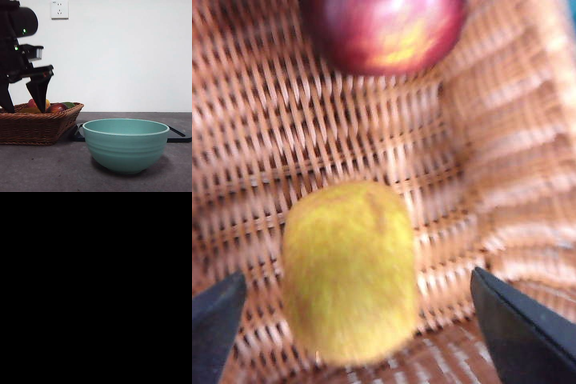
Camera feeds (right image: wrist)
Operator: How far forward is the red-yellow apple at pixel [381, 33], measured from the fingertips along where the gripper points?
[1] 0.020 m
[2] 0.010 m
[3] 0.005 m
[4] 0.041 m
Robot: [4] 0.041 m
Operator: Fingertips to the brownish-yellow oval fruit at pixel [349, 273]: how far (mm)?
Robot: 5 mm
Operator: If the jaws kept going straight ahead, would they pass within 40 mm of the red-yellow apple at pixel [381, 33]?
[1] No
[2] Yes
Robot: [1] No
